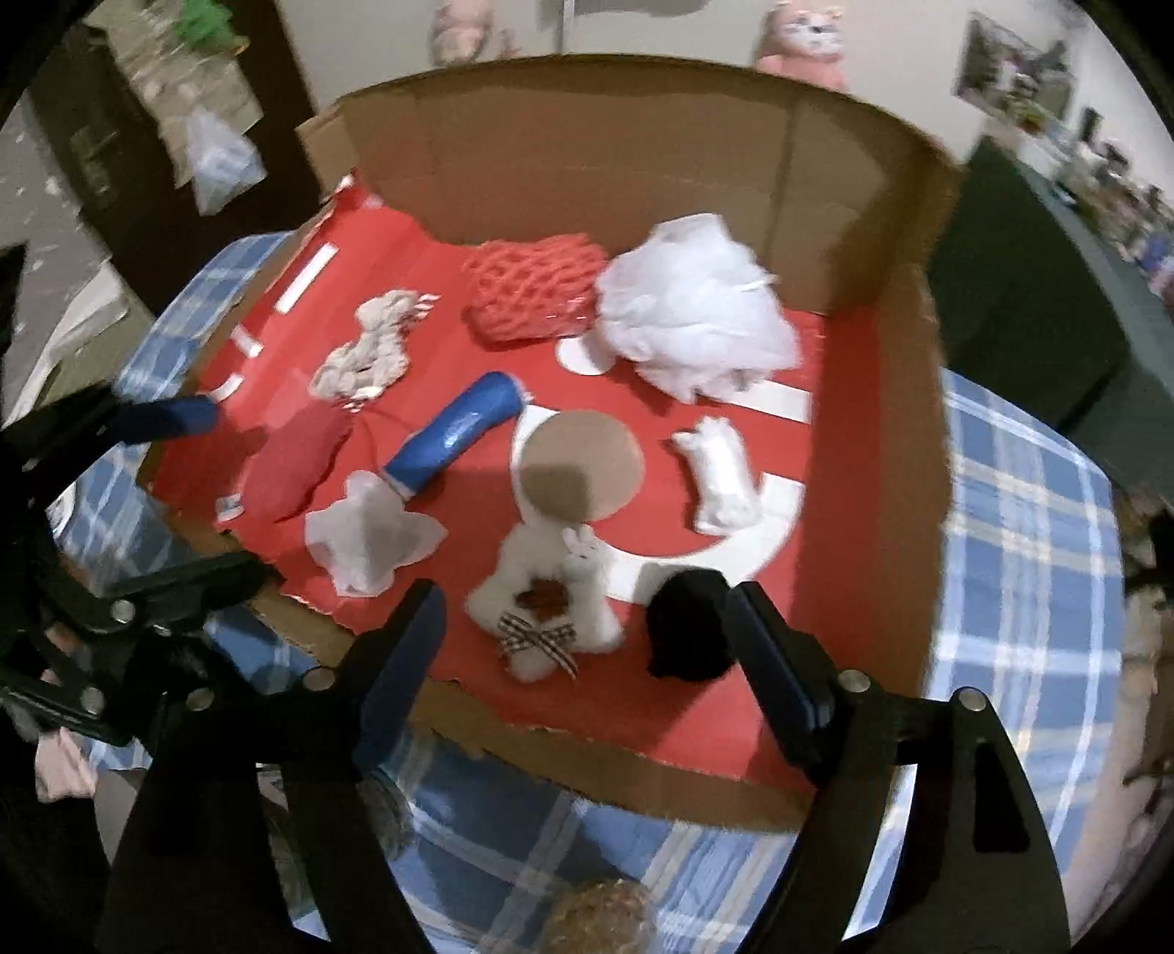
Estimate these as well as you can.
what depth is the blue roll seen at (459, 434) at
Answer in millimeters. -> Roughly 201 mm from the viewpoint.
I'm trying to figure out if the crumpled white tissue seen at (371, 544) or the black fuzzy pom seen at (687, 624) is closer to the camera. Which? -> The black fuzzy pom, I think.
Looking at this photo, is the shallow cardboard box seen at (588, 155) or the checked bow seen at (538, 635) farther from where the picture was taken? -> The shallow cardboard box is deeper.
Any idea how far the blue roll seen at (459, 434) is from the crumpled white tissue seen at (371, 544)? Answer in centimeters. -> Close to 6.4 cm.
